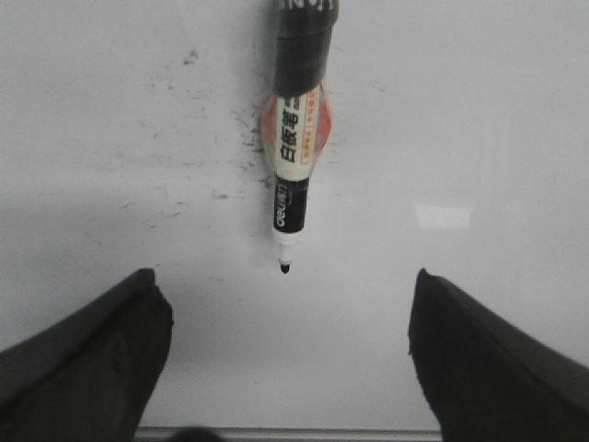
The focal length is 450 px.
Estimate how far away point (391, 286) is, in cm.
25.6
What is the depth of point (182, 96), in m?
0.191
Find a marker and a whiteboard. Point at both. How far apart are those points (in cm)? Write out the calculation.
Marker: at (297, 110), depth ≈ 16.6 cm
Whiteboard: at (451, 172), depth ≈ 21.2 cm
Gap in the image plane ≈ 7.5 cm
Depth gap = 21.2 - 16.6 = 4.6 cm
Total distance = √(gap in the image plane² + depth gap²) = √(7.5² + 4.6²) = 8.8 cm
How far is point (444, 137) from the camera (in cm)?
20.1
